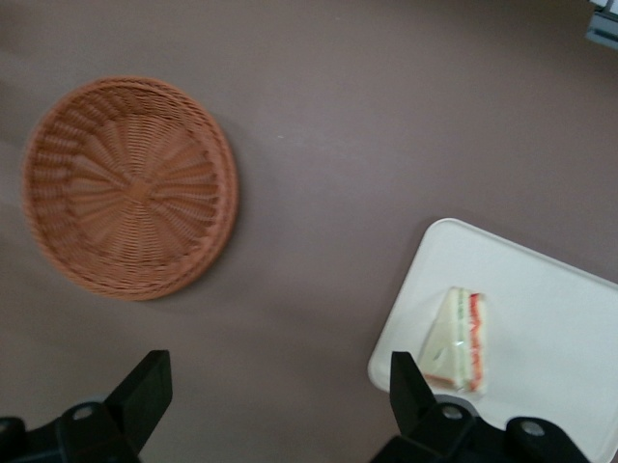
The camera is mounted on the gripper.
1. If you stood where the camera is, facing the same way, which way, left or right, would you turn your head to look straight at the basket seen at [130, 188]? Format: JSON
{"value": "left"}
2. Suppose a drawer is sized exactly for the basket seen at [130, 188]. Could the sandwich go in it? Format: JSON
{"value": "yes"}
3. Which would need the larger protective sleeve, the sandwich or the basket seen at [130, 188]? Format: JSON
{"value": "the basket"}
